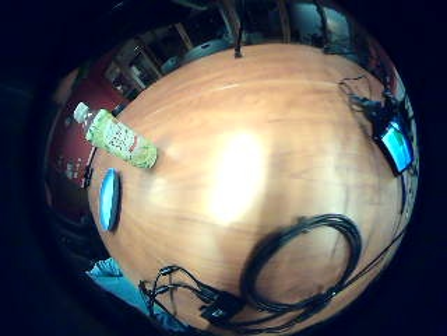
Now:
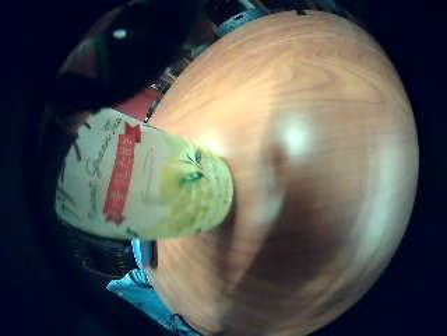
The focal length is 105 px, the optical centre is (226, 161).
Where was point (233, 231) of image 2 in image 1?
[156, 165]
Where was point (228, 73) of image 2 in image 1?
[168, 114]
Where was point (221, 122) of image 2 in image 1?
[159, 136]
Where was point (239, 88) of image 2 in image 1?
[168, 124]
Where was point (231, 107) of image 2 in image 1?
[163, 131]
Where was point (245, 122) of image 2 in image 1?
[165, 137]
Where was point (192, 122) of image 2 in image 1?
[150, 135]
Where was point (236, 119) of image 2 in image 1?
[163, 136]
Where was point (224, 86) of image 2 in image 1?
[164, 121]
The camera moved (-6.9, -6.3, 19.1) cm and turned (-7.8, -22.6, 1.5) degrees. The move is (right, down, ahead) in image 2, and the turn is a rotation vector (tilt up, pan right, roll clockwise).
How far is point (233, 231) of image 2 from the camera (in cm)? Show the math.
In image 1: (156, 165)
Lens distortion: too large to triangulate
Depth by eye ≈ 5.8 cm
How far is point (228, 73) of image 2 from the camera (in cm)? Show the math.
In image 1: (168, 114)
Lens distortion: too large to triangulate
Depth by eye ≈ 11.8 cm
